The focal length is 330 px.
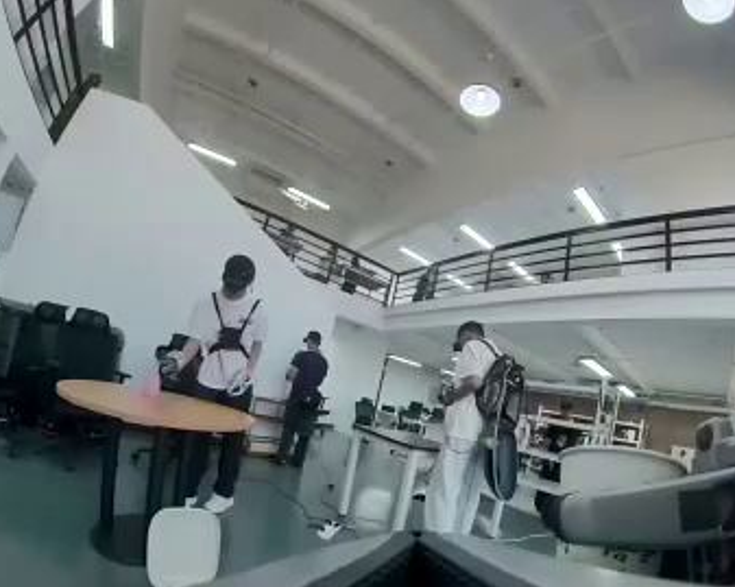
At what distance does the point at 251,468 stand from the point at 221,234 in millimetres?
2602

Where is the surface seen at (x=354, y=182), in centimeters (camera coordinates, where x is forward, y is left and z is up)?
(816.3, 33.5, 269.4)

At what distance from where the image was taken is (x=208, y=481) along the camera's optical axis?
2.287 metres

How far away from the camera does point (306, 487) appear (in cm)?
266.1

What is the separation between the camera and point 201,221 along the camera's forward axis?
3.730 metres

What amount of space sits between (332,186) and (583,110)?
18.790ft

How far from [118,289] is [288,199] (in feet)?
20.055

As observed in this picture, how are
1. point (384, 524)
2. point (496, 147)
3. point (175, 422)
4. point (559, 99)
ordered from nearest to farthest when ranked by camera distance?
point (175, 422), point (384, 524), point (559, 99), point (496, 147)

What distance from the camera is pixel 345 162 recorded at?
24.238 ft

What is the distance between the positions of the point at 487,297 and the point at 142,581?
177.37 inches

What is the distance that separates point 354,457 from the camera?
232.6 centimetres

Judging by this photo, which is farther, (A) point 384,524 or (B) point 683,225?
(B) point 683,225

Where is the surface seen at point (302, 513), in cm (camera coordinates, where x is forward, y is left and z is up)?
(206.2, 52.8, -158.1)

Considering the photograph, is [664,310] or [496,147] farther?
[496,147]

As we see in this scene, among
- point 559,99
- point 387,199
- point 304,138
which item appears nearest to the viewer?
point 559,99

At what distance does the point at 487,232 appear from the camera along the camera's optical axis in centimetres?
752.5

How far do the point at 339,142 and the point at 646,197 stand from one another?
5.919m

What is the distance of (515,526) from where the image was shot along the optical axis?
2.367m

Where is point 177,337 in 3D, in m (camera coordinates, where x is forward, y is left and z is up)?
(2.844, 1.728, -0.327)

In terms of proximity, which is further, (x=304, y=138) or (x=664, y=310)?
(x=304, y=138)

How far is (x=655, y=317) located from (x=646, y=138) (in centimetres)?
302.1

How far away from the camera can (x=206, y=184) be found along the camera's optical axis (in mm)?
3822

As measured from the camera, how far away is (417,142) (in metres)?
6.792
